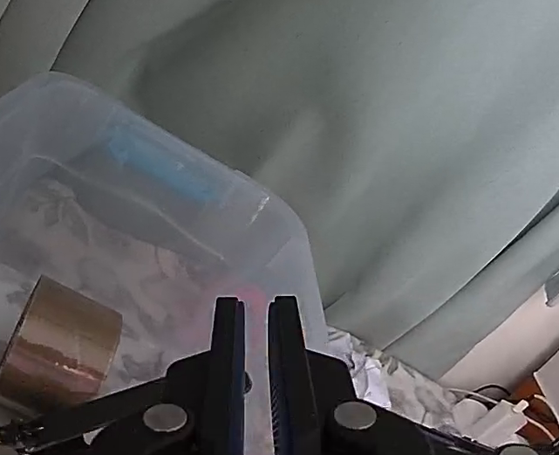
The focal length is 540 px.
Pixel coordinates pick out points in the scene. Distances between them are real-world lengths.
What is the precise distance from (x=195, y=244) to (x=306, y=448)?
12.85 inches

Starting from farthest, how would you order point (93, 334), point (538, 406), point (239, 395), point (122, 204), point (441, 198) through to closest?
point (538, 406)
point (441, 198)
point (122, 204)
point (93, 334)
point (239, 395)

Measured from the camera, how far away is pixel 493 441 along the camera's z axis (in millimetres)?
576

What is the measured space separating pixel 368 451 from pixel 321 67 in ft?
1.35

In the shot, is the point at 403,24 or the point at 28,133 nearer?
the point at 28,133

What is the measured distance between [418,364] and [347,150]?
0.33m

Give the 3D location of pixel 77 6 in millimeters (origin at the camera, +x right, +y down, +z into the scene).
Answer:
(-145, -157, 343)

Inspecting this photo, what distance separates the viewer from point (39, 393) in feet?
0.87

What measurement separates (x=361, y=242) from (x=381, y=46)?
21.1 cm

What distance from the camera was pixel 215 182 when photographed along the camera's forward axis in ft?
1.24

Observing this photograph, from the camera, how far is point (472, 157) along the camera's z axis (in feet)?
1.64

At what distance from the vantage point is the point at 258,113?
47.7cm

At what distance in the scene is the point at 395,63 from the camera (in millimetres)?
447

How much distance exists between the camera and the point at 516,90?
467 mm

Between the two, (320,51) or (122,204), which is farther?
(320,51)

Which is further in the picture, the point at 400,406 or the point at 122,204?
the point at 400,406

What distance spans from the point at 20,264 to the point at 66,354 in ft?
0.55

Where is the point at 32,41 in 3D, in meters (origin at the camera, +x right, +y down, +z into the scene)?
(-0.175, -0.130, 0.337)

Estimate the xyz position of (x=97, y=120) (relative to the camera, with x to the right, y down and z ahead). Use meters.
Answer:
(-0.124, -0.072, 0.347)

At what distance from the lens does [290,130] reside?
0.48 m

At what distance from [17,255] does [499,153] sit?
17.69 inches

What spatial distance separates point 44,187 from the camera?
0.36 meters

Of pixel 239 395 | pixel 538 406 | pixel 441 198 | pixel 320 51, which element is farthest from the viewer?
pixel 538 406
